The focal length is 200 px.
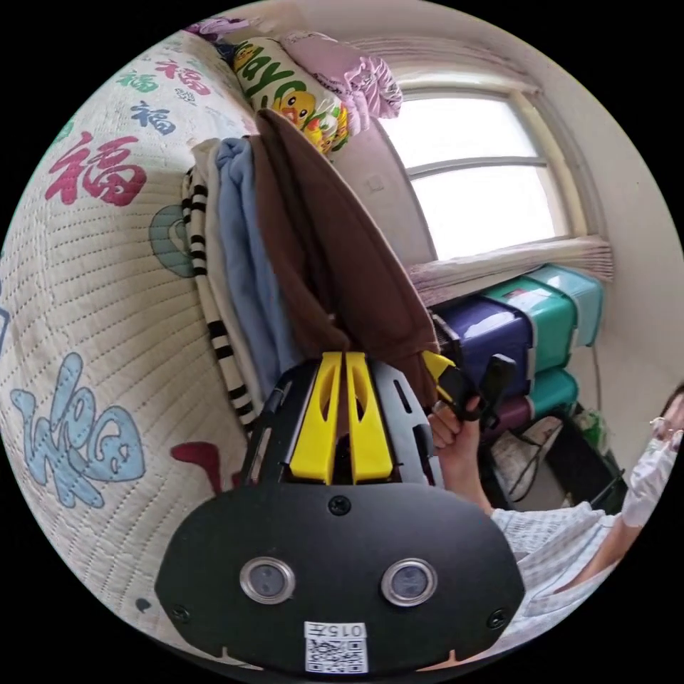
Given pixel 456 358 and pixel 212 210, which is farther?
pixel 456 358

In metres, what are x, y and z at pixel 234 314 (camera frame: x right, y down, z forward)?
(-0.086, -0.027, 0.140)

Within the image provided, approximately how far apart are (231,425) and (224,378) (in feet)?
0.12

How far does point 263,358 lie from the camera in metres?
0.15

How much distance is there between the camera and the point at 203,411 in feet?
0.37

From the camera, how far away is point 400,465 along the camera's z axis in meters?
0.06

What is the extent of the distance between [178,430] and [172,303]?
0.09 metres

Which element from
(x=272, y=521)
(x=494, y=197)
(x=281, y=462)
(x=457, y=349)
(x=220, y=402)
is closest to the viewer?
(x=272, y=521)

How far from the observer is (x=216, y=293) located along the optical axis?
12.9 centimetres

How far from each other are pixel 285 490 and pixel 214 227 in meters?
0.18

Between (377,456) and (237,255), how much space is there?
0.526ft

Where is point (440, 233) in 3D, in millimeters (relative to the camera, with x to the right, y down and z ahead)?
(641, -771, 1110)

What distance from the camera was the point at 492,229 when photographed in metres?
1.03

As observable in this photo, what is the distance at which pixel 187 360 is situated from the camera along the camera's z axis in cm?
11.2

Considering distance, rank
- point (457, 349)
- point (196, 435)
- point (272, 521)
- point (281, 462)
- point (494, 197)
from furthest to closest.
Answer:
point (494, 197) > point (457, 349) > point (196, 435) > point (281, 462) > point (272, 521)

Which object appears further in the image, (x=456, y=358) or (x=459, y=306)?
(x=459, y=306)

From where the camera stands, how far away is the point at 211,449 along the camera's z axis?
0.11m

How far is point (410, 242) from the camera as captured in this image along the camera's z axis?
3.360 ft

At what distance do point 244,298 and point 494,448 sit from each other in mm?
1046

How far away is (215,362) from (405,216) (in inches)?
48.11

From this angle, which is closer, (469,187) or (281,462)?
(281,462)

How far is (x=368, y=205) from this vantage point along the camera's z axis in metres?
0.96

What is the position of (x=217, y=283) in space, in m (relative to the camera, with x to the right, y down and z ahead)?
(-0.096, -0.050, 0.130)
